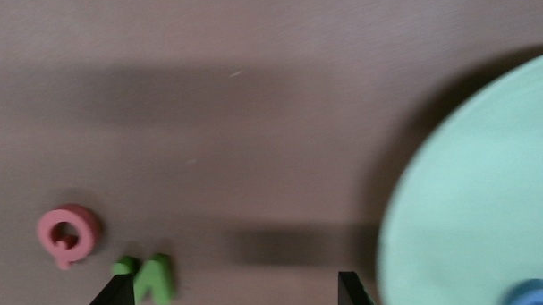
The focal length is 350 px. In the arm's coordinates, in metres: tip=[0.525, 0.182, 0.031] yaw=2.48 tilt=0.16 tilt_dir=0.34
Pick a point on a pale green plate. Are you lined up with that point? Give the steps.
Pale green plate: pixel (462, 235)
Spot straight below the gripper: (244, 242)
Error right in the image ~ 0.117 m
Error up in the image ~ 0.009 m
Image right, in the arm's axes = (cos(yaw), sin(yaw)) = (cos(2.48), sin(2.48)) = (-0.789, 0.614)
Image up, in the arm's axes = (-sin(yaw), cos(yaw)) = (-0.614, -0.789)
Move = error right * image right + error up * image up = 0.117 * (-0.789, 0.614) + 0.009 * (-0.614, -0.789) = (-0.098, 0.065) m
Goal = tip + move = (0.525, 0.182) + (-0.098, 0.065) = (0.427, 0.247) m
Distance to move = sqrt((-0.098)**2 + 0.065**2) = 0.118 m
Lined up (within 0.02 m)? 0.118 >= 0.02, so no
